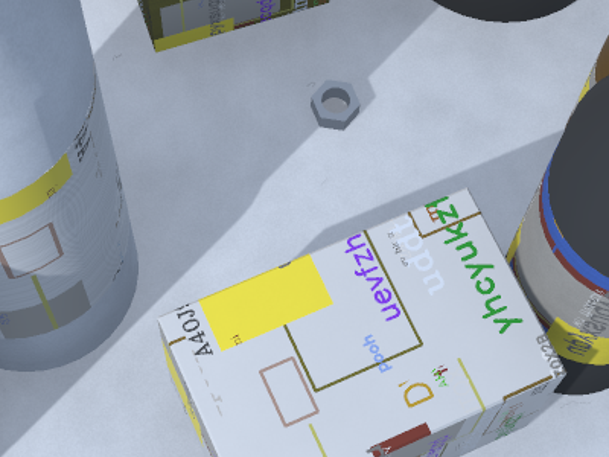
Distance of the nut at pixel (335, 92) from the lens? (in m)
0.540 meters.
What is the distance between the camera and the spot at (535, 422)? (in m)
0.501 meters.
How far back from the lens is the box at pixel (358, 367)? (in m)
0.432 meters.
